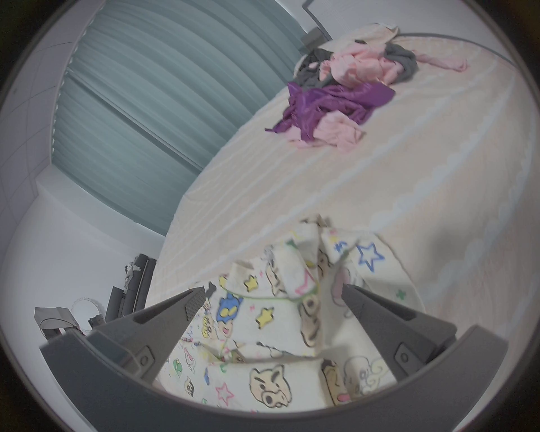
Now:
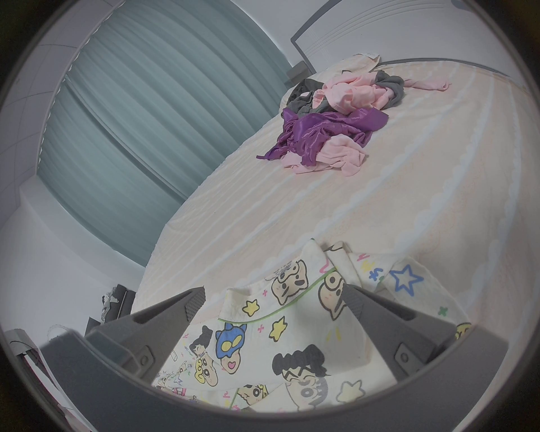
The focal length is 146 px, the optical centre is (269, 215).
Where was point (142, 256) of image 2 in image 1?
[162, 227]
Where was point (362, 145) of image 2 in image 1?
[360, 122]
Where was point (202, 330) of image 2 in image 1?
[210, 285]
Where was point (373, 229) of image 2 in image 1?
[353, 206]
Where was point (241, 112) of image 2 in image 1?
[253, 81]
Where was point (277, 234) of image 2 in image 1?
[274, 205]
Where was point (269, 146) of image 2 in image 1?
[277, 118]
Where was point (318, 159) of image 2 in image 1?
[315, 135]
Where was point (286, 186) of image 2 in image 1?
[288, 160]
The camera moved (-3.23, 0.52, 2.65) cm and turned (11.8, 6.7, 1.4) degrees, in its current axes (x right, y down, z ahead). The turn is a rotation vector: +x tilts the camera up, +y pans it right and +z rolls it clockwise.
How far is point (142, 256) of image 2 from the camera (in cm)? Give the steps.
Same point in image 1: (162, 227)
Lens distortion: too large to triangulate
Depth ≈ 166.7 cm
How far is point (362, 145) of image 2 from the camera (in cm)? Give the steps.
Same point in image 1: (360, 122)
Lens distortion: too large to triangulate
Depth ≈ 20.6 cm
